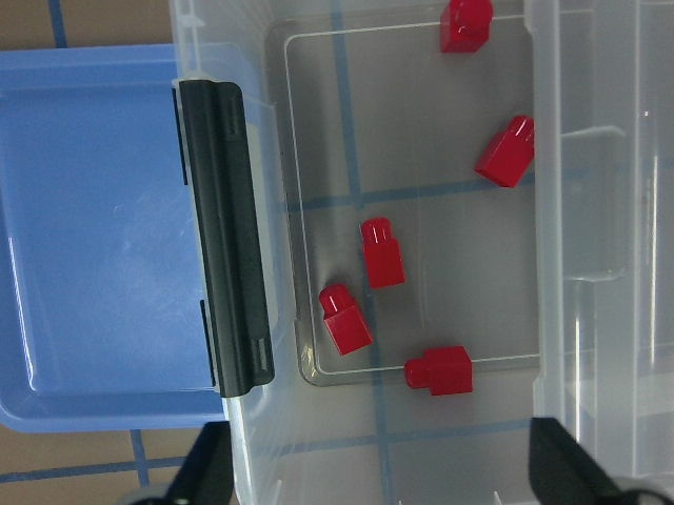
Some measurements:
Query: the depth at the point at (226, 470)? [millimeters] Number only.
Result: 140
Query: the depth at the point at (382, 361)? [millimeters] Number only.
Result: 459
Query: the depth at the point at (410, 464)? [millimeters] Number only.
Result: 477
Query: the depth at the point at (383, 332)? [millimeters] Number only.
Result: 454
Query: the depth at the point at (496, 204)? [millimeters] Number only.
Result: 437
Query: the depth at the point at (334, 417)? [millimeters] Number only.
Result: 468
